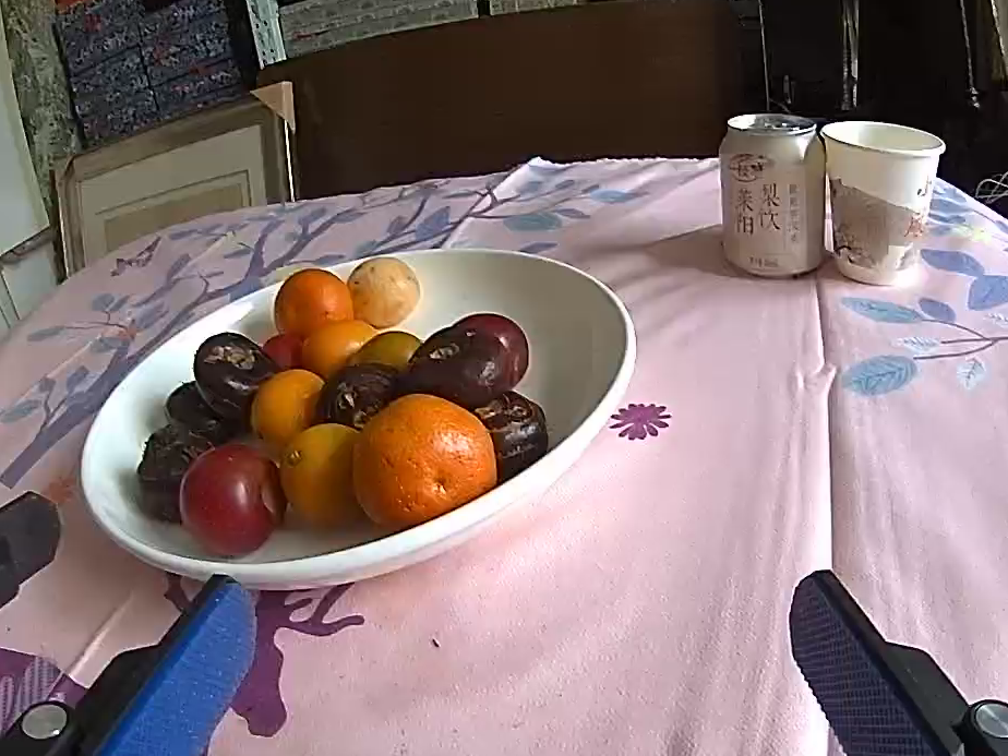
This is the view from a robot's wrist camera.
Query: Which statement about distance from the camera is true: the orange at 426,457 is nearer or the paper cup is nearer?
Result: The orange is nearer
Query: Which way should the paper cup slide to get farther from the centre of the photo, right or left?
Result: Right
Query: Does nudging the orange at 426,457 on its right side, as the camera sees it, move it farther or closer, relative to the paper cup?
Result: Farther
